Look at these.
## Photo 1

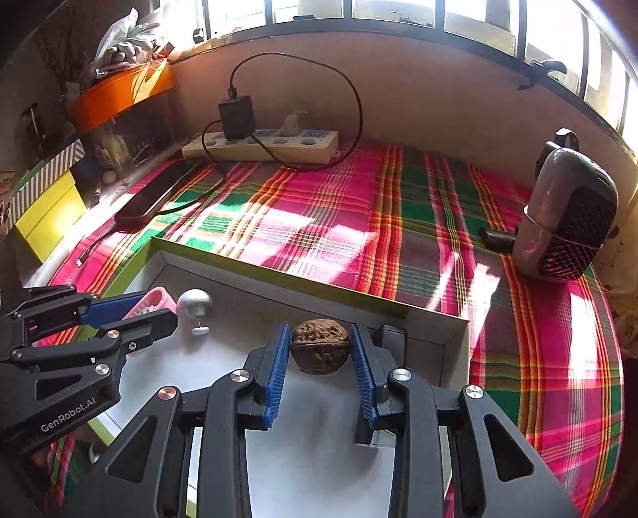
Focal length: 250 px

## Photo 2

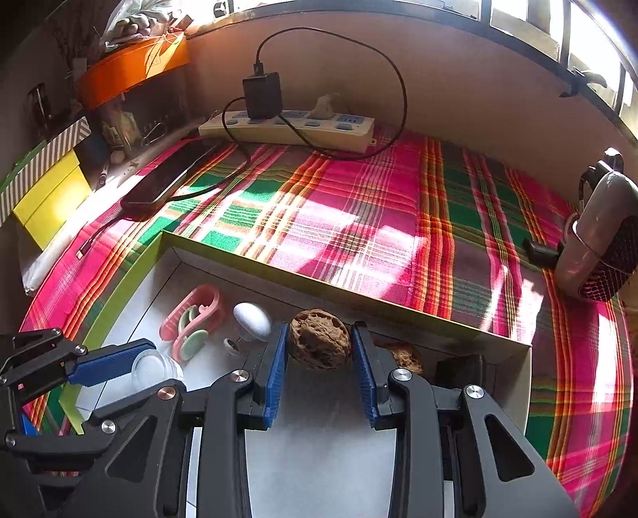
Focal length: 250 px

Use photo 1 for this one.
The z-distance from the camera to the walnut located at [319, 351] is 4.4 inches.
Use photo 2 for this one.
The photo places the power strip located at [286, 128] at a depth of 10.7 inches.
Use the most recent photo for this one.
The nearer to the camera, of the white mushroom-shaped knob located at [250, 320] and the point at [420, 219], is the white mushroom-shaped knob located at [250, 320].
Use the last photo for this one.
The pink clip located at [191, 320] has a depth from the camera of 4.9 inches.
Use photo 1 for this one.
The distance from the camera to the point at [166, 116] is 15.4 inches.
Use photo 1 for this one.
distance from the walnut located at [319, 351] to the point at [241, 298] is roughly 3.3 inches
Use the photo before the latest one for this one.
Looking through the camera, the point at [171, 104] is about 15.1 inches away.
